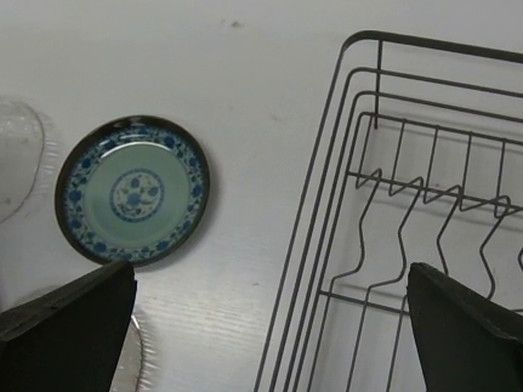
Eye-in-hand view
The forward distance from the fingertips along the approach axis to the blue-green patterned plate at 132,191 is 227 millimeters.
For the fingers to line up with the dish rack at 496,166, the hand should shift 196 millimeters right.
To be in line with the blue-green patterned plate at 132,191, the fingertips should slide 144 millimeters left.
